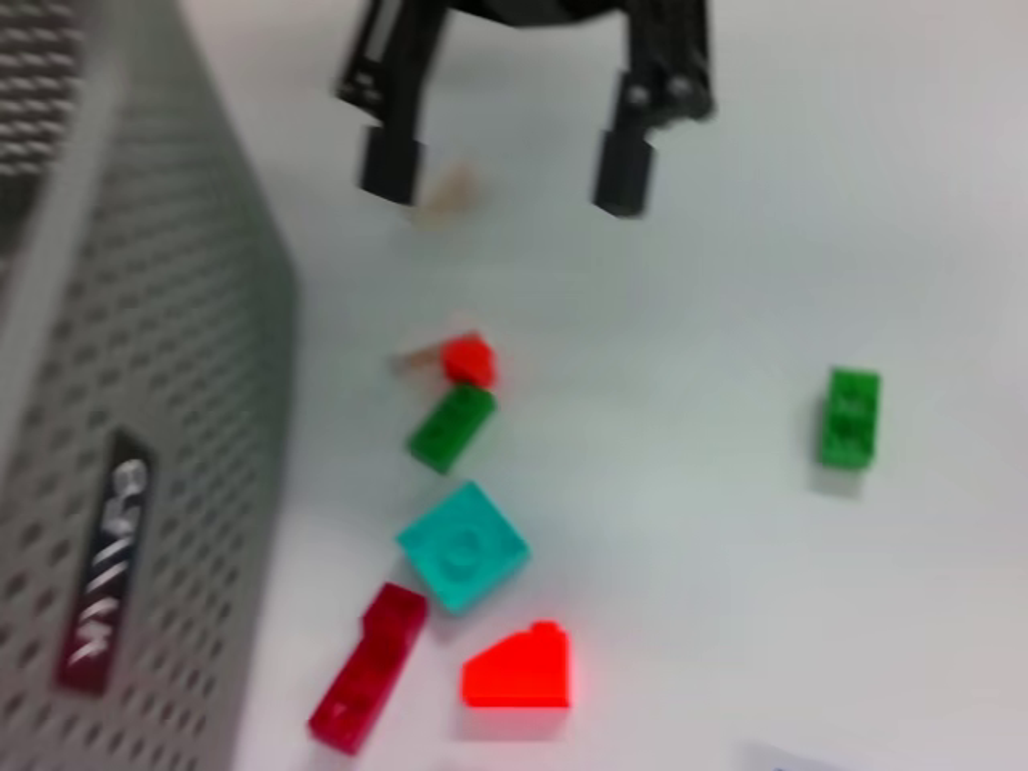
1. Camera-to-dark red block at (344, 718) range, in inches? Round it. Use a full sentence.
Along the camera's viewing axis, the dark red block at (344, 718) is 11 inches out.
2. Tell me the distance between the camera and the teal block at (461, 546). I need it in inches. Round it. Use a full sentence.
The photo places the teal block at (461, 546) at a depth of 12 inches.
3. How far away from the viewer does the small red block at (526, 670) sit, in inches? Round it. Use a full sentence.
In camera coordinates, the small red block at (526, 670) has a depth of 11 inches.
